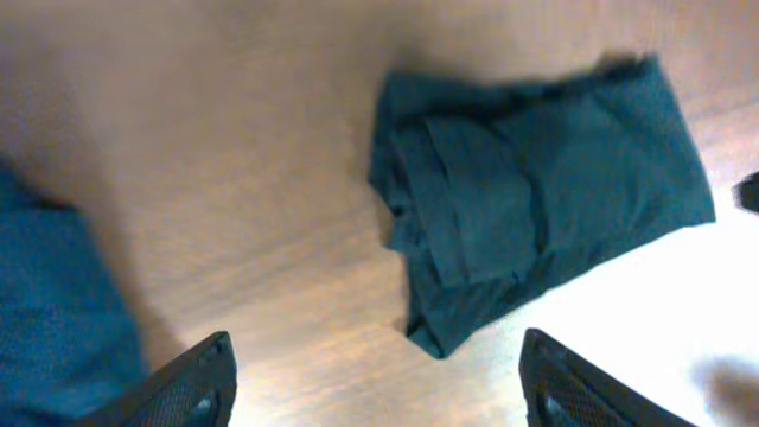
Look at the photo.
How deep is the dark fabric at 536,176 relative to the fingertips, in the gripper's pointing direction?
23.0 centimeters

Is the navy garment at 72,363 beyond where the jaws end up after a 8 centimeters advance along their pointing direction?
Yes

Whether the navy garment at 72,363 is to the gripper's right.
No

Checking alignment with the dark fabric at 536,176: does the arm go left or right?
Right

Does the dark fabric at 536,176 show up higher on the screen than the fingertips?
Yes

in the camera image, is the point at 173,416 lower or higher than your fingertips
Lower

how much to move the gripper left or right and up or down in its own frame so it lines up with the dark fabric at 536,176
13.0 centimeters to the right, 4.0 centimeters down

